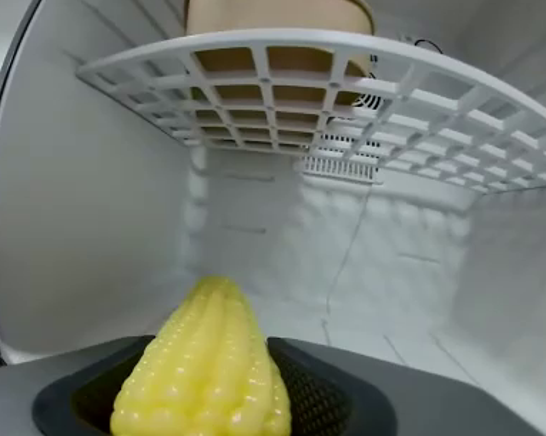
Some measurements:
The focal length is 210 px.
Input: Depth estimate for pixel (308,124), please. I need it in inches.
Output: 5.9 in or so.
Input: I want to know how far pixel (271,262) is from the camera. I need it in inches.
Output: Looks like 10.2 in.
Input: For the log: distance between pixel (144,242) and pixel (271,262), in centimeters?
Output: Straight line: 14.8 cm.
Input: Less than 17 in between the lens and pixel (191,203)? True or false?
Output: true
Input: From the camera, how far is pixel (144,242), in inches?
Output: I'd estimate 7.2 in.
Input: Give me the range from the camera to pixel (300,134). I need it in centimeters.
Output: Estimated at 17.6 cm.
